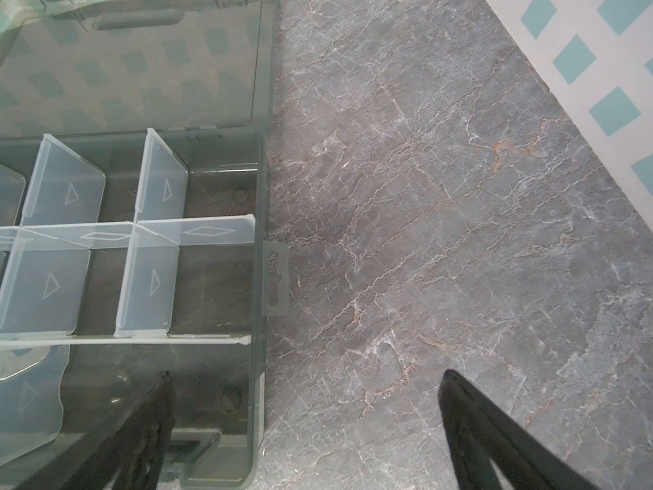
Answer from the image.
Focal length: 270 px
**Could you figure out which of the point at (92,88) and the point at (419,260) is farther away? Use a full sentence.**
Between the point at (92,88) and the point at (419,260), the greater distance from the camera belongs to the point at (92,88).

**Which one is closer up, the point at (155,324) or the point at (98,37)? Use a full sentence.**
In the comparison between the point at (155,324) and the point at (98,37), the closer to the camera is the point at (155,324).

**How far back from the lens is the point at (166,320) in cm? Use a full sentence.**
The point at (166,320) lies at roughly 19.1 cm from the camera.

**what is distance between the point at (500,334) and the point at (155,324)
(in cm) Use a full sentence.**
The distance of the point at (500,334) from the point at (155,324) is about 23.6 cm.

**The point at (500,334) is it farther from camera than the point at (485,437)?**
yes

